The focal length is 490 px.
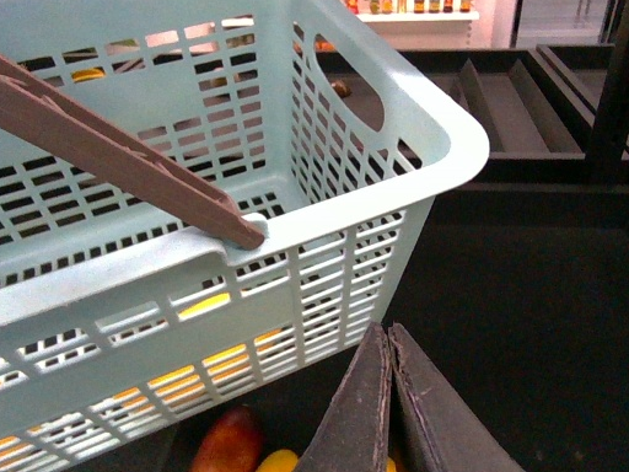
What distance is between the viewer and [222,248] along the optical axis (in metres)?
0.180

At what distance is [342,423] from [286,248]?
0.402 ft

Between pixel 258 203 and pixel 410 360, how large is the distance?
410 millimetres

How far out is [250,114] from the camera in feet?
1.476

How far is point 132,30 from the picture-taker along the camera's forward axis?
37.5 centimetres

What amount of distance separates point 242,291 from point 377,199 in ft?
0.284

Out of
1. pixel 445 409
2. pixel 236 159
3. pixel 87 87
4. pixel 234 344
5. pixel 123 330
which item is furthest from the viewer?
pixel 236 159

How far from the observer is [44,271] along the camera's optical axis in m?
0.444

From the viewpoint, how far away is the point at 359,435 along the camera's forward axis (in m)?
0.068

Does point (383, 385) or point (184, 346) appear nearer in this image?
point (383, 385)

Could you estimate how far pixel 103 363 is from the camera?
228 millimetres

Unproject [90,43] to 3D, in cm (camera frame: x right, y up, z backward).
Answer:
(-16.6, 14.3, -37.0)

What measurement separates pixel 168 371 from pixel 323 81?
0.226 metres

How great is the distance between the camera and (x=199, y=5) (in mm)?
383

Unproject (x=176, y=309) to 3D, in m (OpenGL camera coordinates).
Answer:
(-0.060, -0.032, -0.218)

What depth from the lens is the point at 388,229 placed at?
24.4 cm

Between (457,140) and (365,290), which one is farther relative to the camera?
(365,290)
